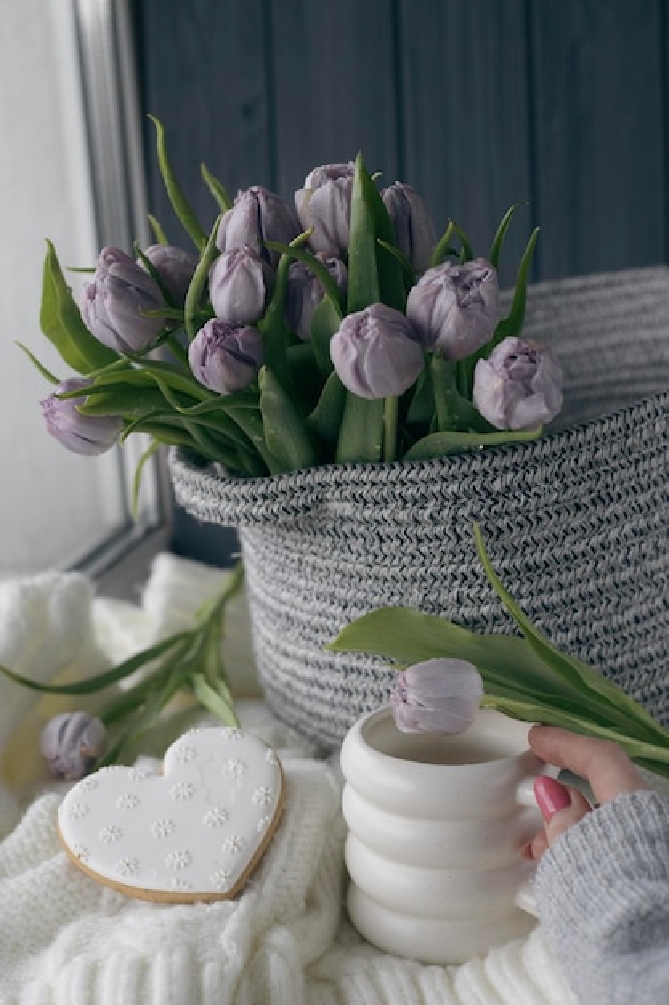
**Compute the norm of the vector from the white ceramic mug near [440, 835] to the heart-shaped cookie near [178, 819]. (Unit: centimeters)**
Around 12.4 centimeters, point to point.

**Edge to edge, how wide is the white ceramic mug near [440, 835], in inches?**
Around 3.2 inches across.

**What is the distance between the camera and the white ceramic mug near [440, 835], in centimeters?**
Around 80.8 centimeters.

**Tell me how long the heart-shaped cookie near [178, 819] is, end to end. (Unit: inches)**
Around 4.0 inches long.

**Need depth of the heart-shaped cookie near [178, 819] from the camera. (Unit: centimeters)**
About 85.6 centimeters.

